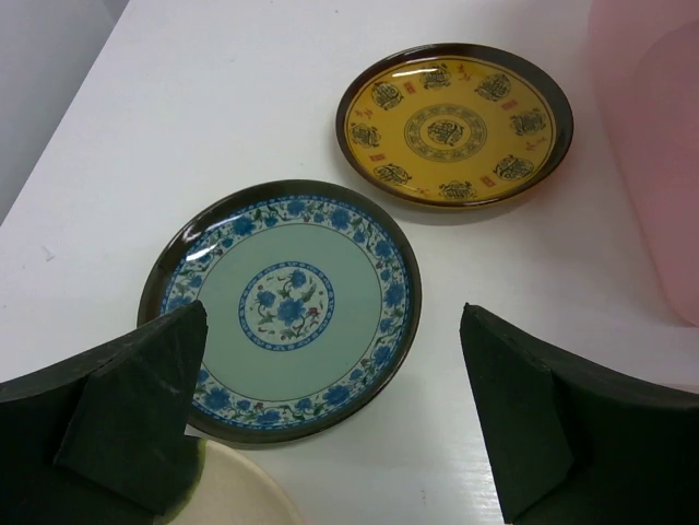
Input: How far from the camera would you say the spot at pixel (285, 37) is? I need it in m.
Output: Roughly 0.378 meters.
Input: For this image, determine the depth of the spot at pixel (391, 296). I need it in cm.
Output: The depth is 23.1 centimeters.
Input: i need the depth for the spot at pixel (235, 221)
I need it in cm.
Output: Roughly 26.5 centimeters.
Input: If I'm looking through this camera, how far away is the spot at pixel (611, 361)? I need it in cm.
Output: Somewhere near 20.8 centimeters.
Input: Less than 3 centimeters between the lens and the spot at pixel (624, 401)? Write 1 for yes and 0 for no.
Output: 0
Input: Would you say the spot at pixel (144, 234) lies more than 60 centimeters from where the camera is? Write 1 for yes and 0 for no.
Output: 0
